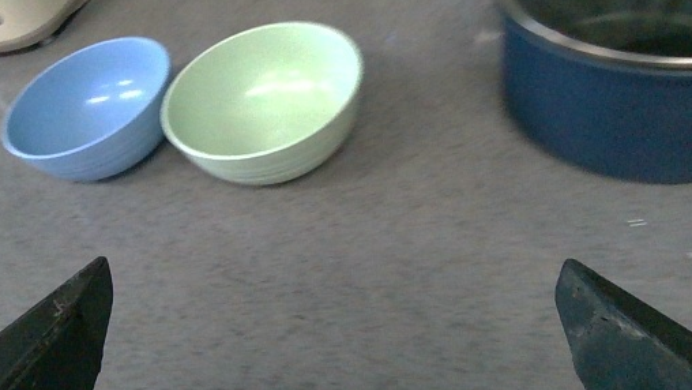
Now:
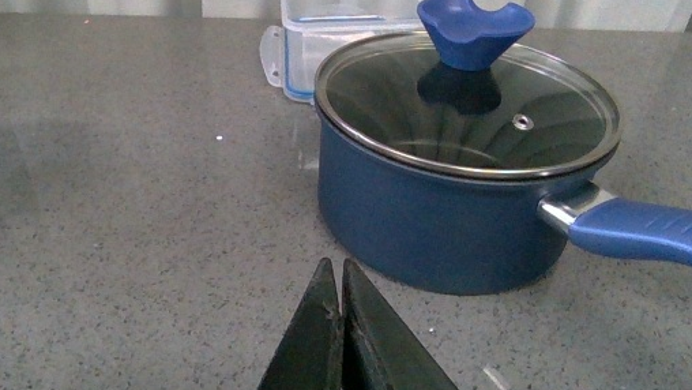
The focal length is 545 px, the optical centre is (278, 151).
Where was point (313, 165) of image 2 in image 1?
[492, 58]
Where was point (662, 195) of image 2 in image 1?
out of view
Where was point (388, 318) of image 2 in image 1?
on the gripper
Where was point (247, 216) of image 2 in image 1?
[429, 118]
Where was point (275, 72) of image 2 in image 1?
out of view
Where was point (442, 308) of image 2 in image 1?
[646, 198]
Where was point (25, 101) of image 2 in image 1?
[202, 27]
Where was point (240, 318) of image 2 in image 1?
[436, 217]
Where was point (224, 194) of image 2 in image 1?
[403, 98]
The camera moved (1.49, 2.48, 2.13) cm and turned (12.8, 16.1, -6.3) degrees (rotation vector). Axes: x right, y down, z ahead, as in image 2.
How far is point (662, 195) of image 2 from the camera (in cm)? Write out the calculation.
Same point in image 1: out of view, so can't triangulate
Depth by eye ≈ 38.7 cm
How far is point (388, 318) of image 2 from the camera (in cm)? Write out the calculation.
Same point in image 1: it moves with the camera, so can't triangulate
Depth by eye ≈ 8.2 cm
